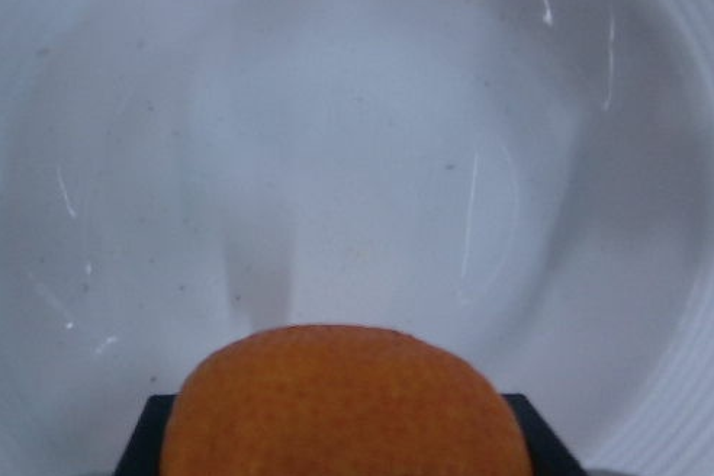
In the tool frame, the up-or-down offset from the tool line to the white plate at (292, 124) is 0.072 m up.
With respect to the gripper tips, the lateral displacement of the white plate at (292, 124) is 0.010 m left.
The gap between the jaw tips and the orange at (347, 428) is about 0.058 m.
